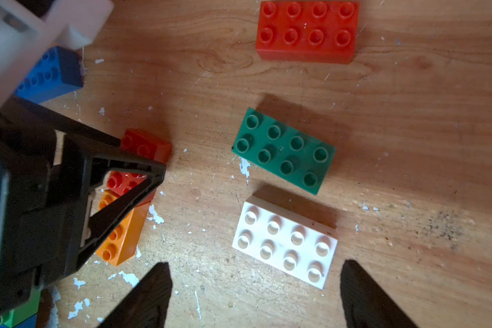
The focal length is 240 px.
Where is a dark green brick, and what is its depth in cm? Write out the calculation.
Pixel: (272, 144)
Edge pixels: (239, 131), (326, 171)
Span in the image = sqrt((326 - 239)^2 + (171 - 131)^2) = 96 px
Actual span: about 6.3 cm
Distance = focal length * actual span / span in the image = 240 * 6.3 / 96 = 15.8 cm
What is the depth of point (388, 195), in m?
0.159
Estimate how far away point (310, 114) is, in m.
0.173
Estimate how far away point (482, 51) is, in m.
0.148
